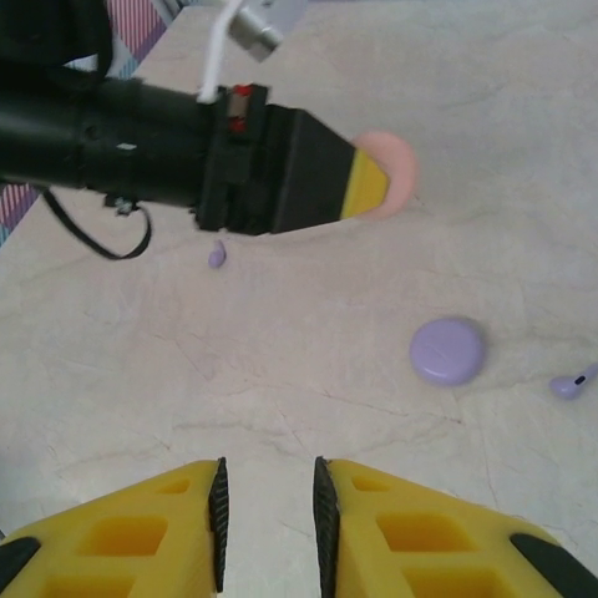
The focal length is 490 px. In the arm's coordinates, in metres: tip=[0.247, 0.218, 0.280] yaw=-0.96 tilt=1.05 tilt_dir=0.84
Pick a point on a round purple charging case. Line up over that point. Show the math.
Round purple charging case: at (447, 350)
Going straight down, the gripper lands at: (429, 561)
Gap right in the picture ≈ 0.037 m
Gap up in the picture ≈ 0.129 m
Picture right, in the arm's axes = (cos(yaw), sin(yaw)) = (cos(-0.96), sin(-0.96)) = (0.574, -0.819)
Picture up, in the arm's axes = (-sin(yaw), cos(yaw)) = (0.819, 0.574)
Move = gap right × picture right + gap up × picture up = 0.037 × (0.574, -0.819) + 0.129 × (0.819, 0.574) = (0.127, 0.044) m
New position = tip + move = (0.247, 0.218) + (0.127, 0.044) = (0.374, 0.262) m
Distance to move = √(0.127² + 0.044²) = 0.134 m
Lined up before the move (within 0.02 m)? 0.134 ≥ 0.02, so no
